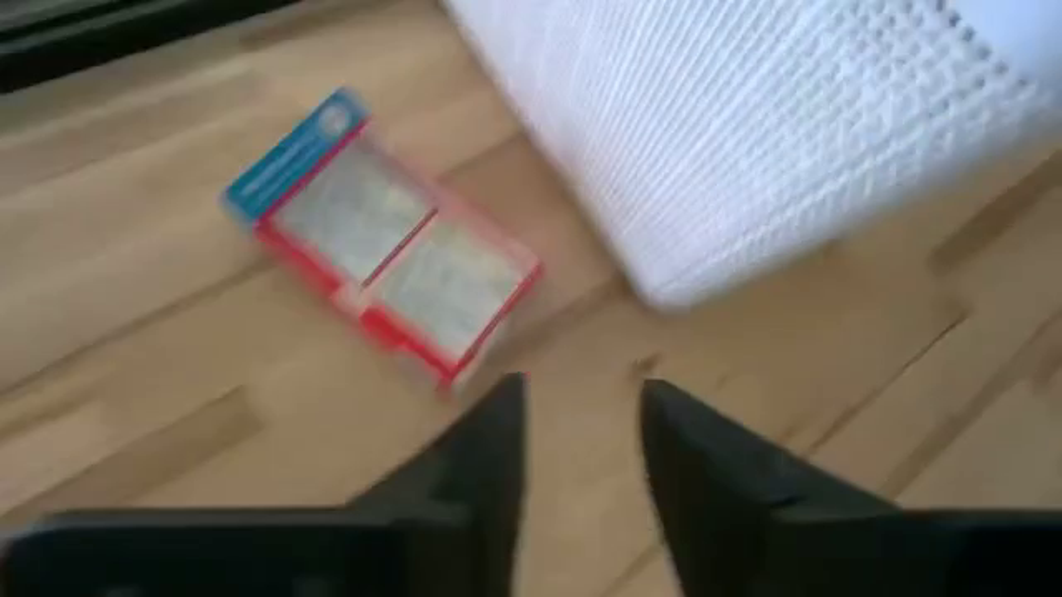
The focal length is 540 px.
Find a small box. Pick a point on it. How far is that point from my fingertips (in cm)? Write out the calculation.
Where the fingertips would meet: at (585, 398), depth ≈ 11.0 cm
Small box: at (410, 262), depth ≈ 25.8 cm
Ahead = object depth - fingertip depth = 25.8 - 11.0 = 14.8 cm
Right of the fingertips ≈ -7.0 cm
Down from the fingertips ≈ -3.9 cm
Straight-line distance = √(ahead² + right² + down²) = √(14.8² + (-7.0)² + (-3.9)²) = 16.8 cm
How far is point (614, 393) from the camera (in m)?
0.27
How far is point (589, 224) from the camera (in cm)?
30.1
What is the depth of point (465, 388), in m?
0.26
